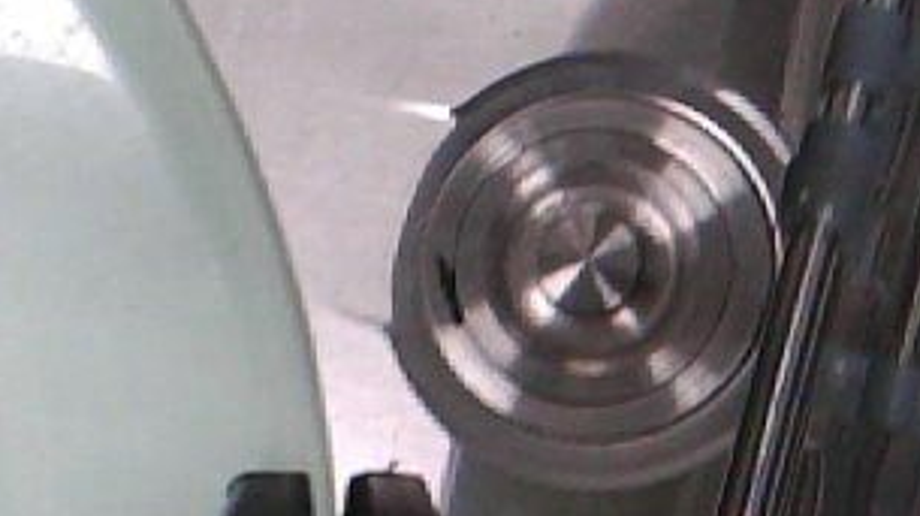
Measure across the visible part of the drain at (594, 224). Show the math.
True size ≈ 13.7 cm
Edges: (533, 478), (634, 62)
Apparent size = √((634 − 533)² + (478 − 62)²) = 428 px
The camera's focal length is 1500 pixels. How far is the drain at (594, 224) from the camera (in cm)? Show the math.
Distance = focal length × true size / apparent size = 1500 × 13.7 / 428 = 48.0 cm
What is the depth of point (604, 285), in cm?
47.4
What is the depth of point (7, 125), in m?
0.16
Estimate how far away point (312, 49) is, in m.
0.52
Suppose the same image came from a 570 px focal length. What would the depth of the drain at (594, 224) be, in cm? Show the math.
Distance = focal length × true size / apparent size = 570 × 13.7 / 428 = 18.2 cm
